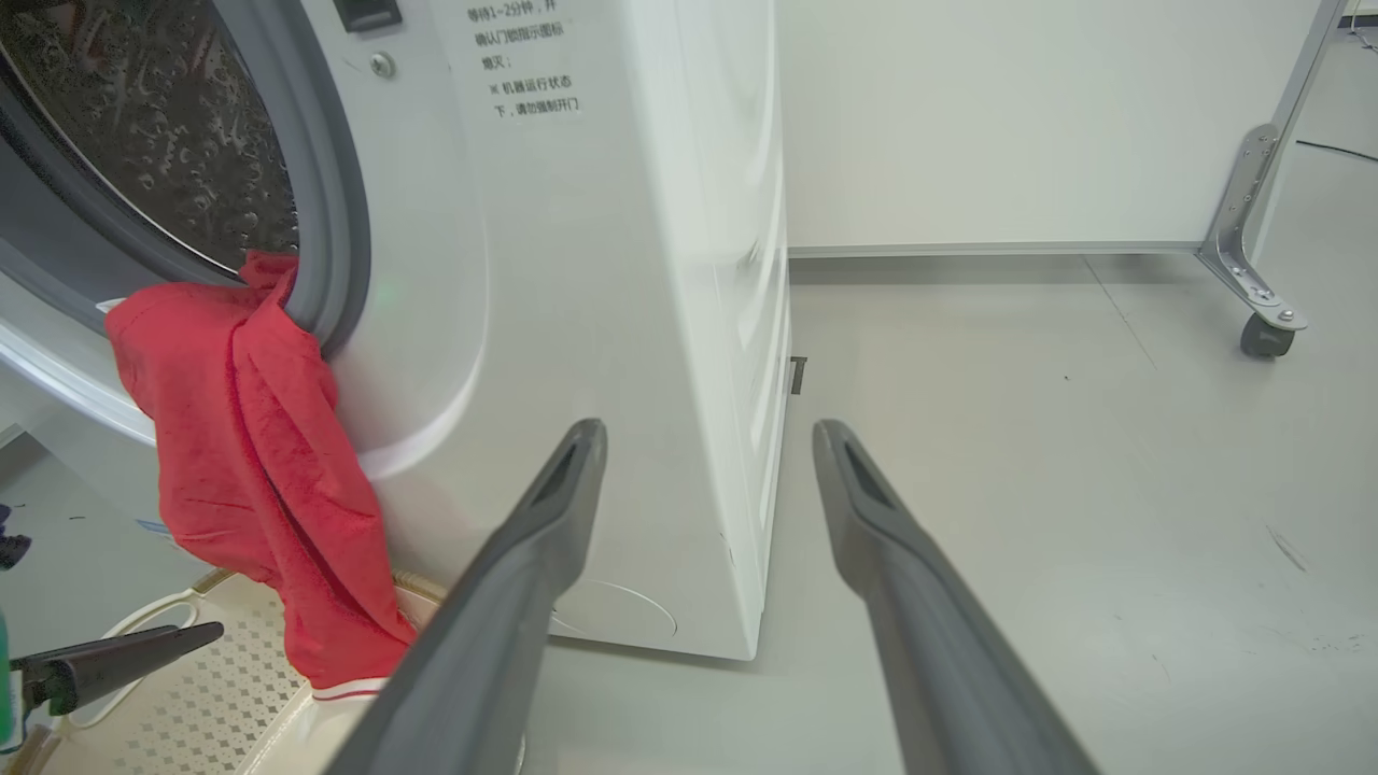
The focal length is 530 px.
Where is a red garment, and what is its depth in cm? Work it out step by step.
Position in the image: (270, 509)
Endpoints: (194, 284), (330, 687)
Span in the image = sqrt((330 - 194)**2 + (687 - 284)**2) = 425 px
Real span ~ 23.9 cm
Depth = focal length * real span / span in the image = 530 * 23.9 / 425 = 29.8 cm
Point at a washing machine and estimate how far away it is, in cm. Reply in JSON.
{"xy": [504, 157], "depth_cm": 15.7}
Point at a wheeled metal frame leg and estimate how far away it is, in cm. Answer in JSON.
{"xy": [1275, 324], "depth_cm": 51.6}
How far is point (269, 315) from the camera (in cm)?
23.7
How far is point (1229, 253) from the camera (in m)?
0.611
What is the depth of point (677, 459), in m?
0.234
